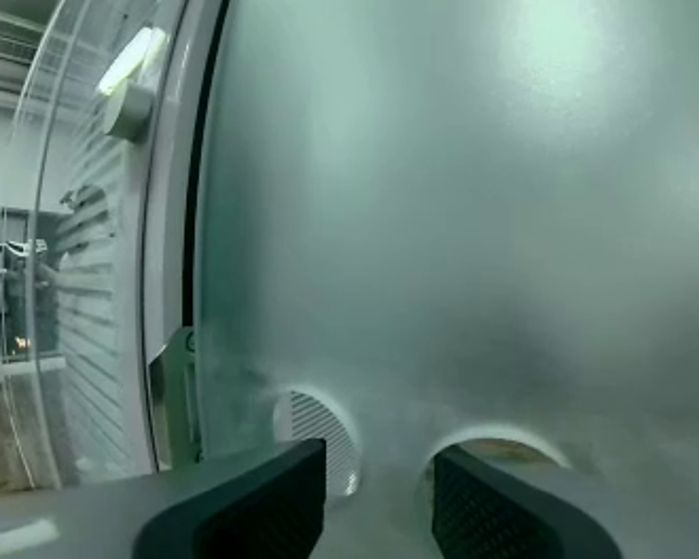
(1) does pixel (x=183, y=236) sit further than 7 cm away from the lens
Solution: Yes.
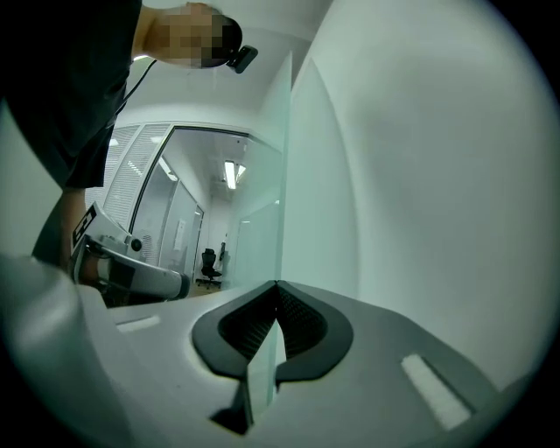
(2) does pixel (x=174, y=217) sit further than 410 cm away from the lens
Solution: No.
